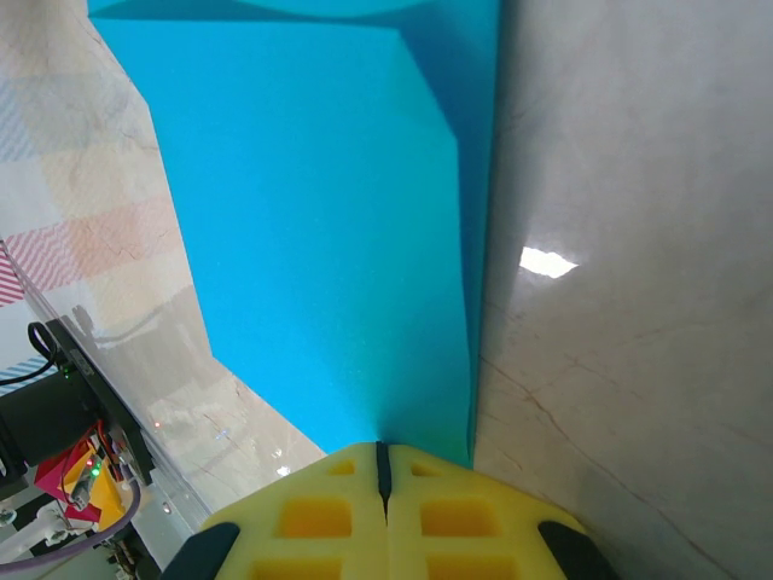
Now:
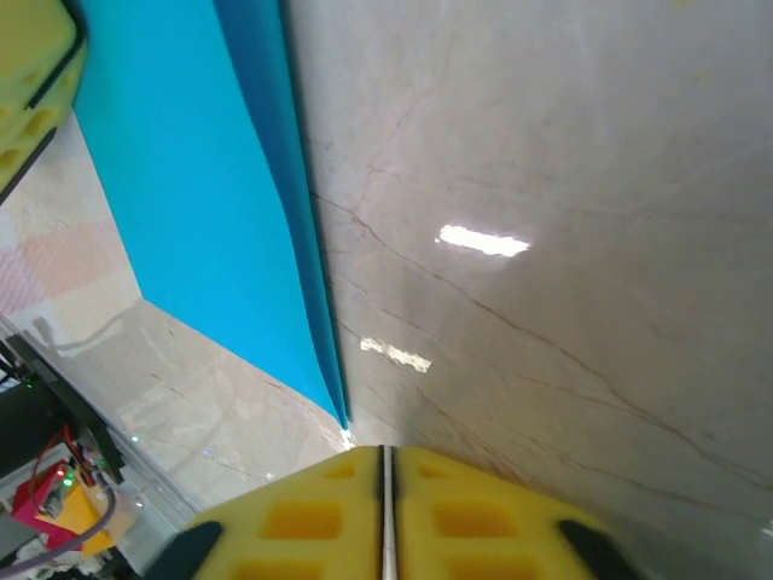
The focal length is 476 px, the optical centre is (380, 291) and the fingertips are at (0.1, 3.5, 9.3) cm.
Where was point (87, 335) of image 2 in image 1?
[125, 328]
